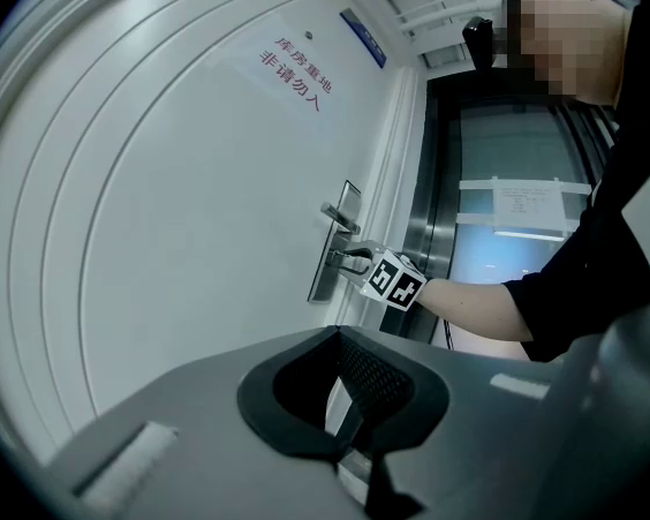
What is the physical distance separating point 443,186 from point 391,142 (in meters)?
0.395

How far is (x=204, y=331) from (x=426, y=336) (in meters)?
0.712

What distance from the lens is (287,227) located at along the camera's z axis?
0.351m

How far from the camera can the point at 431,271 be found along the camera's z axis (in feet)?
2.160

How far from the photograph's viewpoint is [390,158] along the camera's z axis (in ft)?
1.691

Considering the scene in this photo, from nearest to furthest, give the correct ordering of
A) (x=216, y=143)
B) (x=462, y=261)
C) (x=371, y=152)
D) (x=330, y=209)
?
(x=216, y=143), (x=330, y=209), (x=371, y=152), (x=462, y=261)

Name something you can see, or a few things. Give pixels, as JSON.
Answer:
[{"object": "sign", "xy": [299, 70]}]

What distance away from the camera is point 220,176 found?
0.247 meters

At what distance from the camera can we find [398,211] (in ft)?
1.950

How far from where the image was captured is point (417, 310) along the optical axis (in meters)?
0.642

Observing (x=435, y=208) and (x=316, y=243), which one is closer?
(x=316, y=243)

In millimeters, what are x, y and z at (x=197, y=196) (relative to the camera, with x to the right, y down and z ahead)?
(-203, -96, 231)

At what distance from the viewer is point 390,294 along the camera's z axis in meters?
0.256

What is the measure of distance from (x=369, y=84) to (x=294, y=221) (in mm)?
599

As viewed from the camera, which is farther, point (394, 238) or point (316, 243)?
point (394, 238)

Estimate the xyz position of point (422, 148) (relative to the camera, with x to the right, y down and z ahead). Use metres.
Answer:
(0.509, -0.582, 0.724)

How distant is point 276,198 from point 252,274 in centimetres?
15.3

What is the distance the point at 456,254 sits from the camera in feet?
2.001
